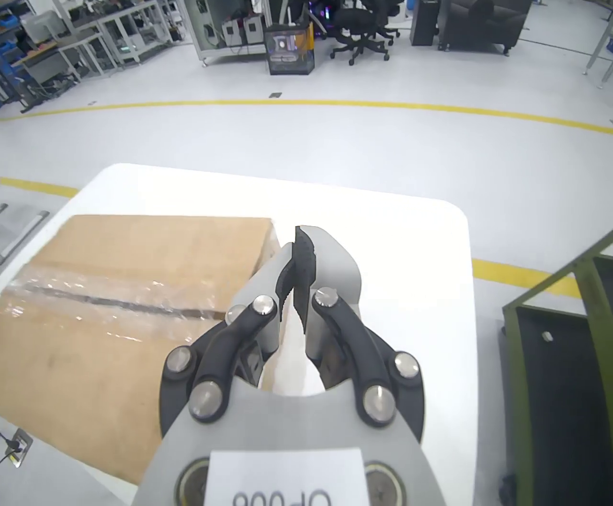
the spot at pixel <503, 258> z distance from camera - 3.4 ft
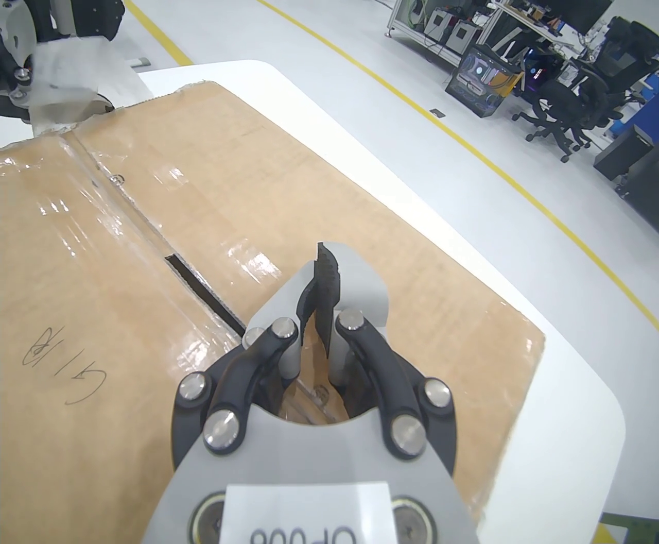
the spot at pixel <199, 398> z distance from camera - 0.2 ft
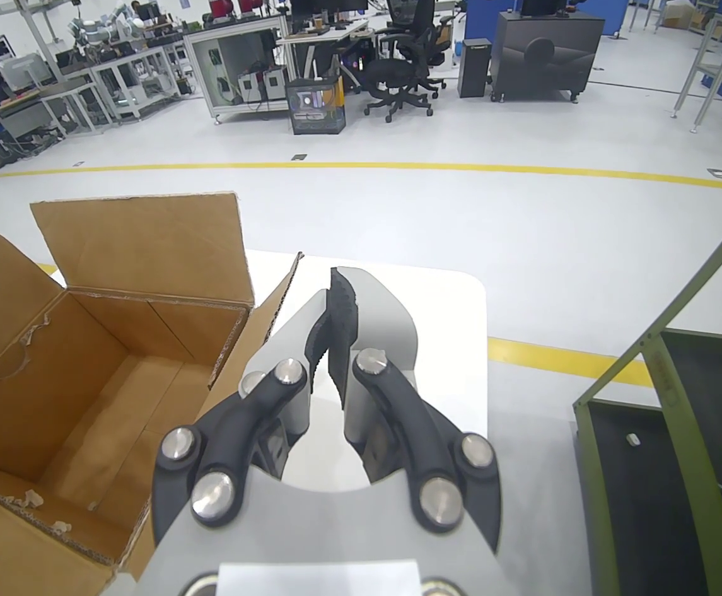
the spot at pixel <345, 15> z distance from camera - 10.7 ft
